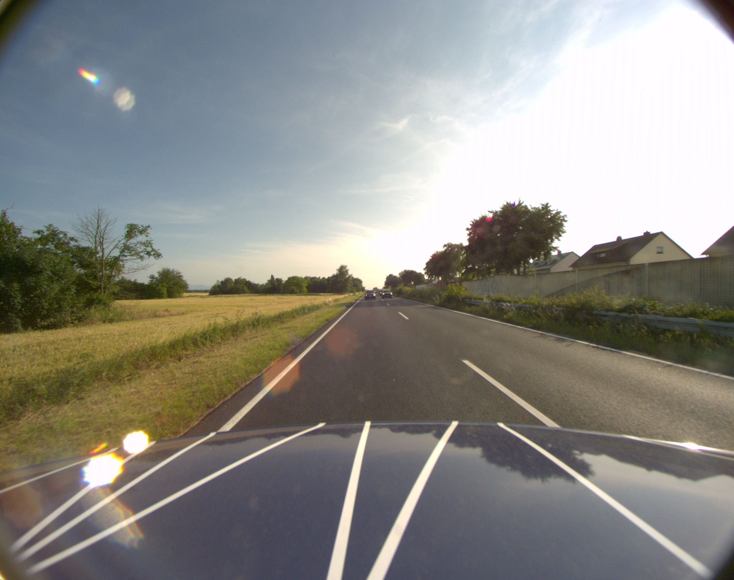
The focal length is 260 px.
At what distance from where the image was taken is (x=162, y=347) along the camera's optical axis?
854 cm

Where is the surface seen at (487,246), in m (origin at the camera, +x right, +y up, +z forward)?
(20.26, 7.83, 43.89)

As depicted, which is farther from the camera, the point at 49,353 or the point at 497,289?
the point at 497,289

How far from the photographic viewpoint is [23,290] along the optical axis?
14.4 metres

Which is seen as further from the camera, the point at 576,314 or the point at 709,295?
the point at 709,295

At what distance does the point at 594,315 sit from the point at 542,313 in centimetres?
234

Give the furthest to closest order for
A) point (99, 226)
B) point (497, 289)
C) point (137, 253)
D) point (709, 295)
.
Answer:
point (497, 289)
point (137, 253)
point (99, 226)
point (709, 295)

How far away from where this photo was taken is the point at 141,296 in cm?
2682

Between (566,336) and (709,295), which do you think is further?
(709,295)

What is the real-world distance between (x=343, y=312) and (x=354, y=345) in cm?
1169

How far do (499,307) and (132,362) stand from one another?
15553 millimetres

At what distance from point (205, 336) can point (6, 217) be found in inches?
688

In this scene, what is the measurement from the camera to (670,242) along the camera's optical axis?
131ft

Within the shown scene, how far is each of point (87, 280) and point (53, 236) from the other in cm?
446

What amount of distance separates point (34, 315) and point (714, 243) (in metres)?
63.0

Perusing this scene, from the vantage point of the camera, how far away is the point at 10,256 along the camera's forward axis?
47.3 feet

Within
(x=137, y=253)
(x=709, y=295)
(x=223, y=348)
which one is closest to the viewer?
(x=223, y=348)

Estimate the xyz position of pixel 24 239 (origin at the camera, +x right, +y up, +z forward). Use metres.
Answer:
(-21.51, 3.32, 16.11)

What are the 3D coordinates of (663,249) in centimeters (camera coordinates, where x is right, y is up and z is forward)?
(4584, 681, 4003)

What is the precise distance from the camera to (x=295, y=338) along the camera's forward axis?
910 centimetres

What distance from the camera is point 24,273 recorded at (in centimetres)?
1480

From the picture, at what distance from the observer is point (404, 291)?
52.4 meters

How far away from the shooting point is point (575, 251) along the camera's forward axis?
56.9 metres
